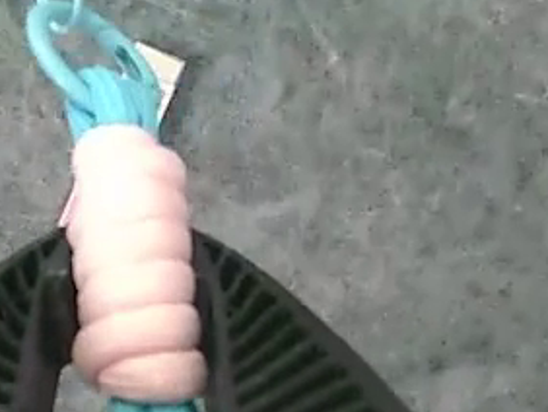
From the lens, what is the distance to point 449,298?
0.985ft

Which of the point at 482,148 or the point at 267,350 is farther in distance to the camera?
the point at 482,148

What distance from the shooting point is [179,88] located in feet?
0.888

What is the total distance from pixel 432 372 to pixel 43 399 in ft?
0.703

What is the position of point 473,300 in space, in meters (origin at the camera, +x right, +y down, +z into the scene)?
(0.065, 0.031, 0.302)

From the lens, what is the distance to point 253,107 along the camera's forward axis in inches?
10.88

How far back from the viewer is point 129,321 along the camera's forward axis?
11.6 cm

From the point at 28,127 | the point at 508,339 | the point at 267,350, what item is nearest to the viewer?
the point at 267,350

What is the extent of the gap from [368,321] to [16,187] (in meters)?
0.122

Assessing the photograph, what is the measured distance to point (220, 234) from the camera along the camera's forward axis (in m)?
0.282

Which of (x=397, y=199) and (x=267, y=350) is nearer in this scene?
(x=267, y=350)

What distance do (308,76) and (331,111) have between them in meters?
0.014

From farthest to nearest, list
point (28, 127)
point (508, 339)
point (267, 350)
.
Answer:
point (508, 339)
point (28, 127)
point (267, 350)

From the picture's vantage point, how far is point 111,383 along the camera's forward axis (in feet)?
0.380

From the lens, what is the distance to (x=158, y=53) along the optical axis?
265mm

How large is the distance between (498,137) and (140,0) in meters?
0.124

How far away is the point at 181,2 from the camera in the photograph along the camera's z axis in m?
0.266

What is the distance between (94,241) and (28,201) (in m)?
0.156

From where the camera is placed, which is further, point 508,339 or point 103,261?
point 508,339

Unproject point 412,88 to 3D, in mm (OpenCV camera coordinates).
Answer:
(45, -38, 284)

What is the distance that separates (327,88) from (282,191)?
1.42 inches

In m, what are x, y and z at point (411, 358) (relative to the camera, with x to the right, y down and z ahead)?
(0.045, 0.050, 0.302)

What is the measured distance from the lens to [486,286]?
302 millimetres
